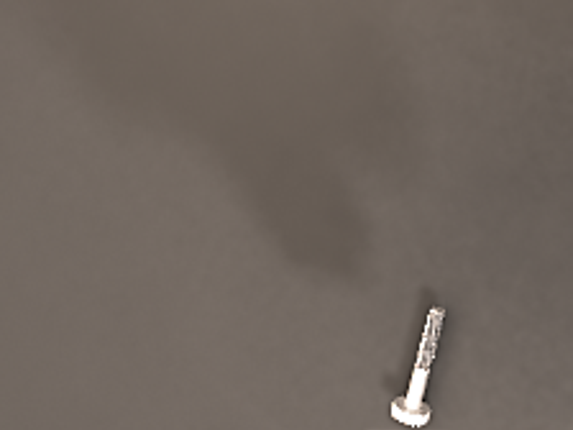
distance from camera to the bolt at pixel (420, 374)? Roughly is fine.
16 centimeters.
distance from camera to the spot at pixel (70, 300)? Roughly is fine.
20 centimeters.
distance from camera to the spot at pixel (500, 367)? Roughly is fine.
16 centimeters.
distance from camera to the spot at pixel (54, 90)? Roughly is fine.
19 centimeters.
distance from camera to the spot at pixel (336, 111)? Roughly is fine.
17 centimeters.
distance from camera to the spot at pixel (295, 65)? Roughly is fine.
17 centimeters.
